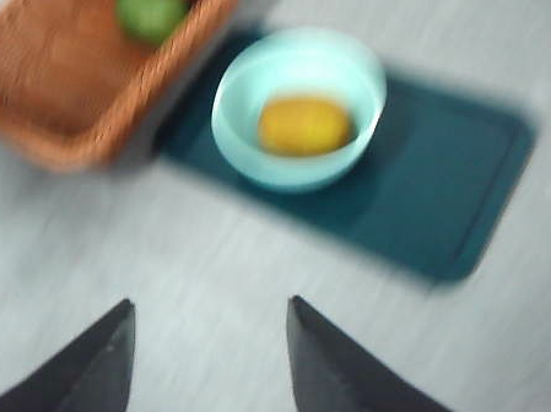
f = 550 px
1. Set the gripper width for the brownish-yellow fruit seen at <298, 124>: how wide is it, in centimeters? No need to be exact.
approximately 5 centimeters
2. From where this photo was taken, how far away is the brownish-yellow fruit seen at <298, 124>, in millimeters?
approximately 404 millimeters
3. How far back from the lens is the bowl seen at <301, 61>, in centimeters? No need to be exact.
approximately 43 centimeters
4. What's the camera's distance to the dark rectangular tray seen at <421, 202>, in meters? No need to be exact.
approximately 0.40 meters
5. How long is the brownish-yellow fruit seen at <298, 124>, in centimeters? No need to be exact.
approximately 7 centimeters
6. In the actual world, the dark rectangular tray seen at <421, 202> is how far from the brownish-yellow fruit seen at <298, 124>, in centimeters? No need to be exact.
approximately 10 centimeters
